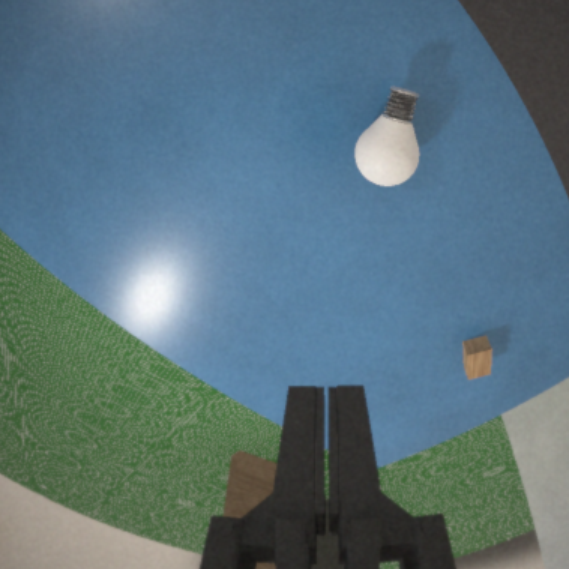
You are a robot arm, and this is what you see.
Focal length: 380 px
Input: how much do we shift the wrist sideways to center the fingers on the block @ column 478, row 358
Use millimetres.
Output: 112 mm right
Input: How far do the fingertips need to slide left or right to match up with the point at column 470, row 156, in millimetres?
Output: 77 mm right
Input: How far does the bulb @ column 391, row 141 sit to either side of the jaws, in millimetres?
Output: 28 mm right
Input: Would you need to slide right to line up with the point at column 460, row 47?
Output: yes
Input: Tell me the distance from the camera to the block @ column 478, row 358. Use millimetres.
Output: about 258 mm
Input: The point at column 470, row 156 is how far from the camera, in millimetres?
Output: about 181 mm
